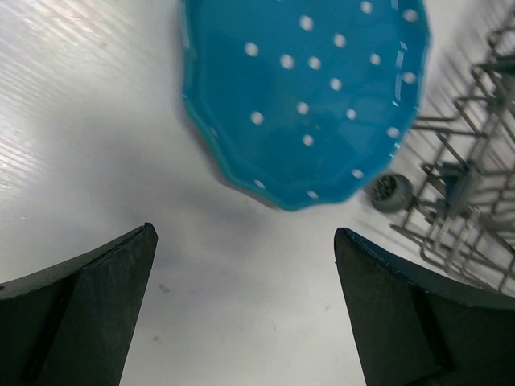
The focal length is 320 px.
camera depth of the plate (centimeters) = 22
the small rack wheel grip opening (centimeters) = 3
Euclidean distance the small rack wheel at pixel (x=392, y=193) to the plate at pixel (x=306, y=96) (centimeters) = 11
